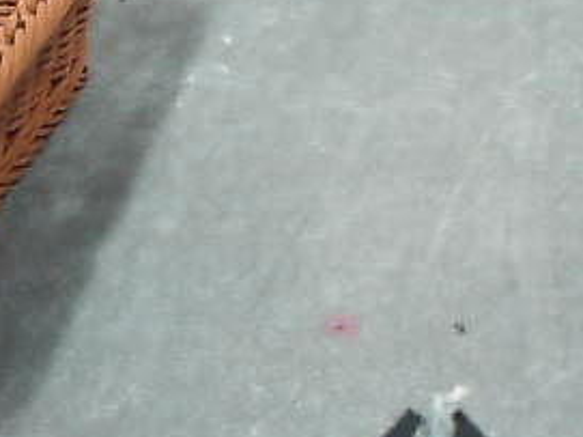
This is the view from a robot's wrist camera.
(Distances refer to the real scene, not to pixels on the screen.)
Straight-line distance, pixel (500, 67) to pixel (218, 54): 12.5 cm.
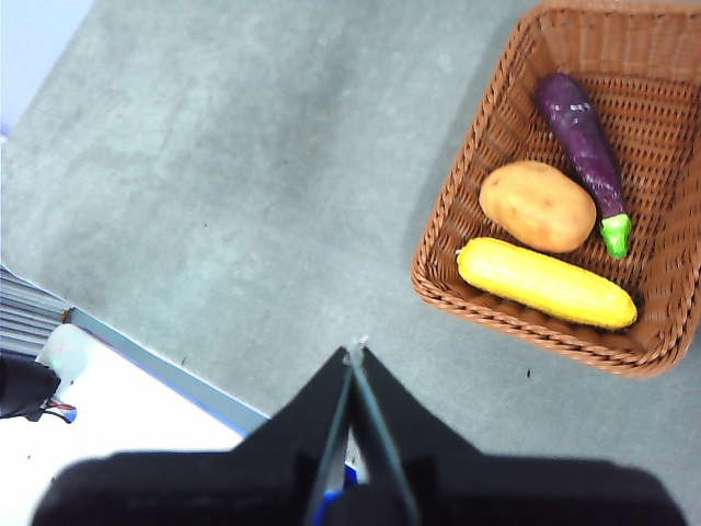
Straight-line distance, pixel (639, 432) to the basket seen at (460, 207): 21.0 cm.
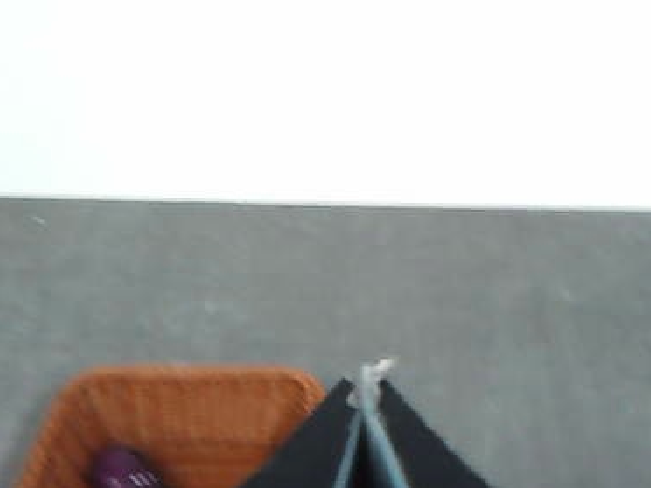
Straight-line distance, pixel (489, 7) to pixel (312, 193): 28.1 cm.
